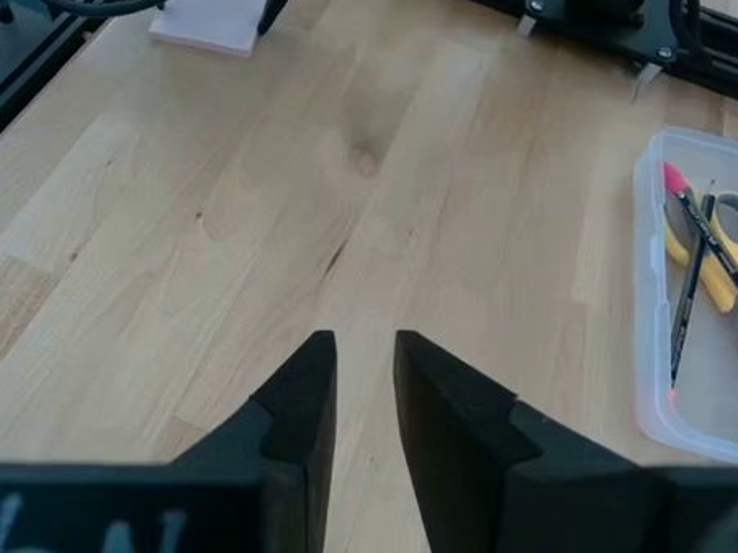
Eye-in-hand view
(1) Judging by depth only, is pixel [573, 362] nearer to the viewer than pixel [274, 13]? Answer yes or no.
Solution: Yes
(2) what is distance of pixel [625, 378] to the camera
Round it.
Solution: 33 centimeters
(3) How much distance lies between pixel [352, 382] and pixel [625, 378], point to point? Round it.
Solution: 16 centimeters
